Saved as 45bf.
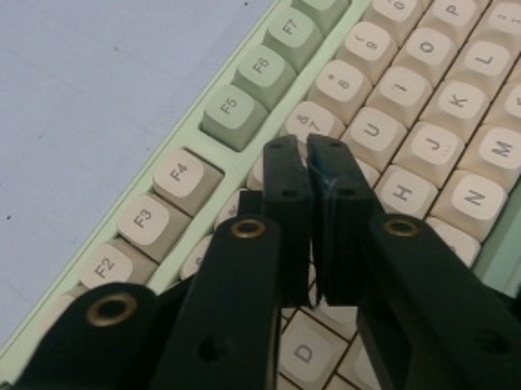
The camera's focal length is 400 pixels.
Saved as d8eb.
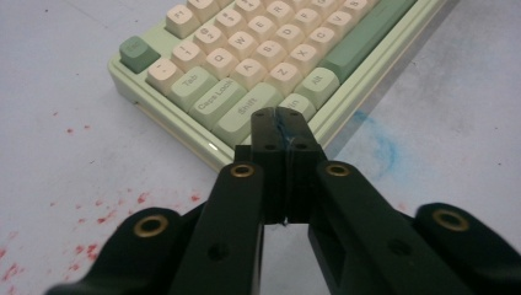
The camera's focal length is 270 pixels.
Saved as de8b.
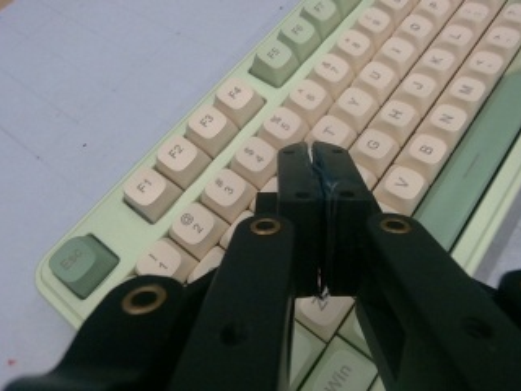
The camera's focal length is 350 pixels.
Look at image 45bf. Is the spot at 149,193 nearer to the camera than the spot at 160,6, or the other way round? The closer one is the spot at 149,193.
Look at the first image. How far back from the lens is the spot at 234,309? 6 cm, roughly.
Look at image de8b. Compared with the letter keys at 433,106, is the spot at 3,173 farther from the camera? yes
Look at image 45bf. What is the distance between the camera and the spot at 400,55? That's 14 cm.
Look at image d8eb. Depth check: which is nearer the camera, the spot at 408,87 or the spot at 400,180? The spot at 400,180 is closer.
